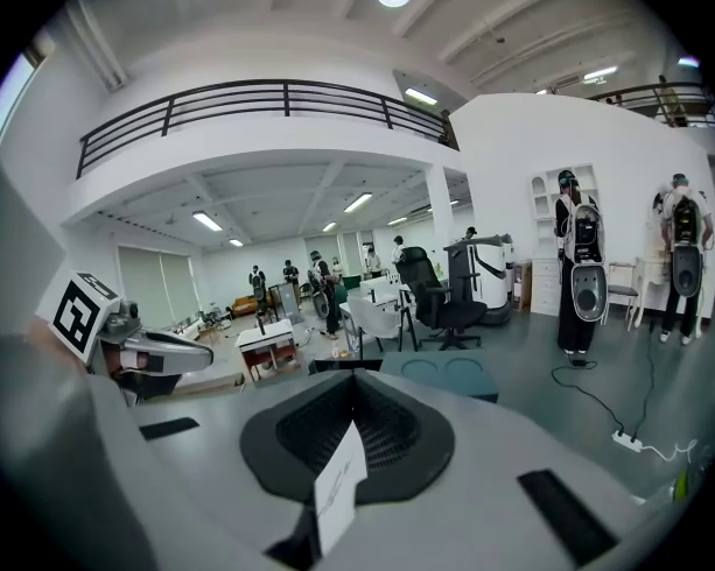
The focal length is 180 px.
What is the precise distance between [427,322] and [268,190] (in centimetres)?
319.8

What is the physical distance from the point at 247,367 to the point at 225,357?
6.262 feet

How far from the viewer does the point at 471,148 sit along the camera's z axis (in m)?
2.341

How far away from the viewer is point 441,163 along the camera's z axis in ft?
7.793

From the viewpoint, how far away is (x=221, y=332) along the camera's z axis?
4.181 meters

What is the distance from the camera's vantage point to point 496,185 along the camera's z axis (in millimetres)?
2203

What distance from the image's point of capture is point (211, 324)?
11.715ft

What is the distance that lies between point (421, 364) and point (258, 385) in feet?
6.758

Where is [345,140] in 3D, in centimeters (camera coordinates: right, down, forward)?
(-13.2, -169.5, 171.1)

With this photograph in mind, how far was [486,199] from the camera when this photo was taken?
7.965 feet

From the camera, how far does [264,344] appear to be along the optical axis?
5.295 ft

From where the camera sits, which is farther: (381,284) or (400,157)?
(381,284)

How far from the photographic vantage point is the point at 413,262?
176.1 cm

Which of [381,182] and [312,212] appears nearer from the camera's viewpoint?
[381,182]

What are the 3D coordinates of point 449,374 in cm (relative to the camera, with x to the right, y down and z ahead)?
(18.9, 18.3, 31.8)

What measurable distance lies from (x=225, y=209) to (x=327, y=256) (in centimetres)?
299.2

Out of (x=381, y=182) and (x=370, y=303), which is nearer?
(x=370, y=303)

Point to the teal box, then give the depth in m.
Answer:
(441,374), 0.325 m
